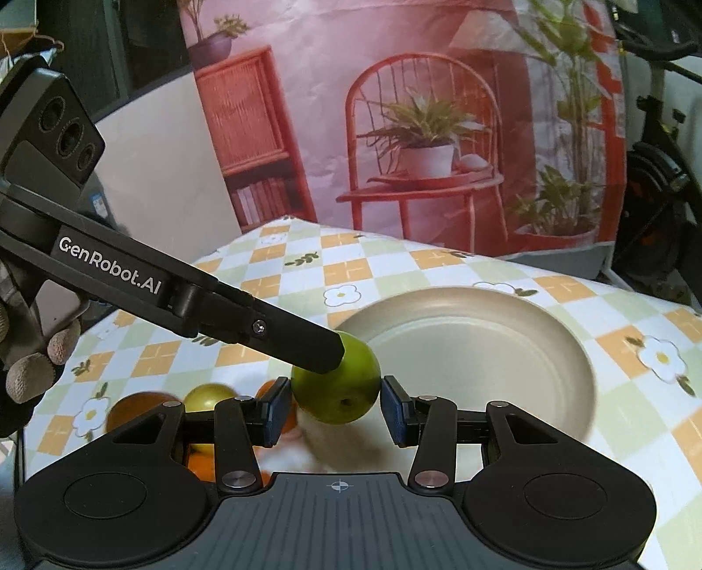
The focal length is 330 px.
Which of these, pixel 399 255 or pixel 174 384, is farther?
pixel 399 255

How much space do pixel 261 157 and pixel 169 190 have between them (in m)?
0.561

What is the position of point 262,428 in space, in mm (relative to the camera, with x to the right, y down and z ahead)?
(-24, 39, 97)

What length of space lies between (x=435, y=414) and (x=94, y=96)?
5.593ft

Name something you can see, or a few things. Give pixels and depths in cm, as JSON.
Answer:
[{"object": "brown fruit", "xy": [132, 406], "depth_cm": 16.9}, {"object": "printed backdrop", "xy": [417, 131], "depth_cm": 70.7}, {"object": "yellow-green fruit", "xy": [209, 395], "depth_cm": 18.2}, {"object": "plate", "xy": [483, 351], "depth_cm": 22.6}]

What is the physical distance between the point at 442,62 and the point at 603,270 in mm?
917

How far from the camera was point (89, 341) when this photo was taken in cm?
38.2

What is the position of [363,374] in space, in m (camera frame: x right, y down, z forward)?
(0.011, 0.029, 0.136)

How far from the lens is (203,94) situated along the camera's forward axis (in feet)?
2.101

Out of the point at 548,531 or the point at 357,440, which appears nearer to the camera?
the point at 548,531

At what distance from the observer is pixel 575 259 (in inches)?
34.69

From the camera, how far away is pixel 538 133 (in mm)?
679

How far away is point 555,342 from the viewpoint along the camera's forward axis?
0.197 m

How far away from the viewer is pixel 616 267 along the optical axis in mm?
891

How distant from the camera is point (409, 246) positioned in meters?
0.420

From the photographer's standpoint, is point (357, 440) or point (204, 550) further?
point (357, 440)

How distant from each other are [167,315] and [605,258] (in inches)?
51.37

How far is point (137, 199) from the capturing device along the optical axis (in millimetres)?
1078
